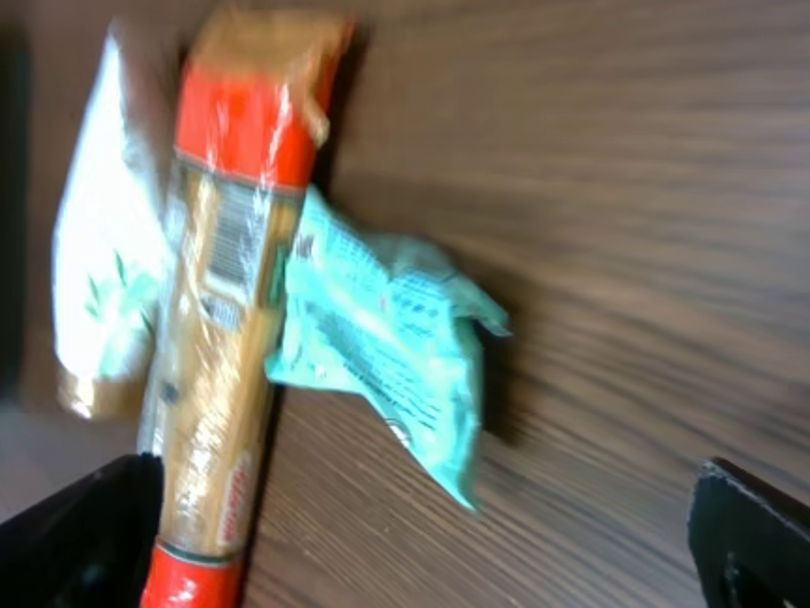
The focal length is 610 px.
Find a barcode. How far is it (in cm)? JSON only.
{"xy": [242, 216], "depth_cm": 25.7}
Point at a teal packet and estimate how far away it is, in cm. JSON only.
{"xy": [383, 308], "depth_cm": 20.0}
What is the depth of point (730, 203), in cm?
16.2
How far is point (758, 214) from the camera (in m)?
0.158
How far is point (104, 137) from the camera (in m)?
0.298
